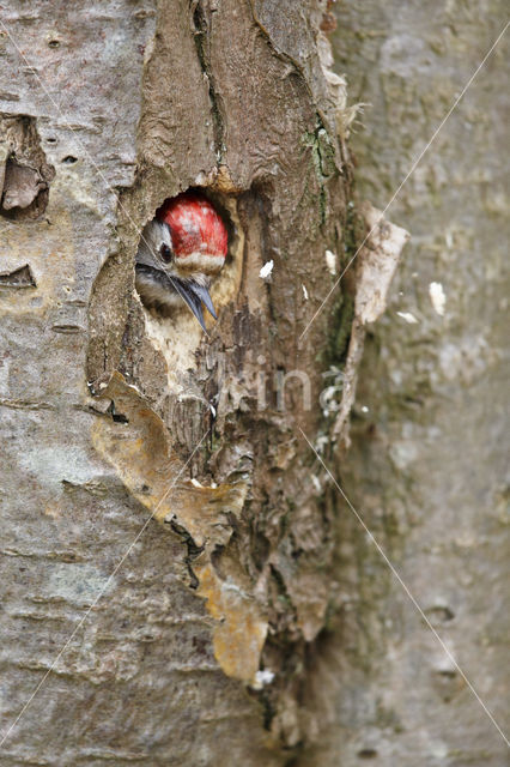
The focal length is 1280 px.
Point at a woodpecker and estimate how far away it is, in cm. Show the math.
Position in the image: (181, 255)
Edges: (167, 315), (195, 192)
Size in the image = √((195 − 167)² + (315 − 192)²) = 126 px
True size ≈ 3.9 cm
Distance = focal length × true size ÷ size in the image = 1280 × 3.9 ÷ 126 = 39.6 cm
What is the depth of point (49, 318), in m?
0.320
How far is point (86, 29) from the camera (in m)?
0.314
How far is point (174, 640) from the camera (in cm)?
33.9
